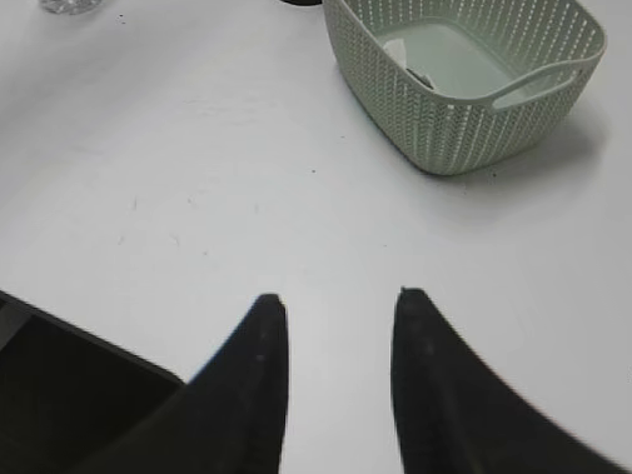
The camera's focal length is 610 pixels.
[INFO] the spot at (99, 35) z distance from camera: 22.1 in
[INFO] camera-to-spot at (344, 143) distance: 18.6 in
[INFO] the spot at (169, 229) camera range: 16.9 in
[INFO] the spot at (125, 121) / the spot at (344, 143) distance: 6.9 in
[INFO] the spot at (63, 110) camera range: 19.9 in
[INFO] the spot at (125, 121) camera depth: 19.4 in
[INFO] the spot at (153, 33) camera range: 22.1 in
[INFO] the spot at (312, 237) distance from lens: 16.5 in
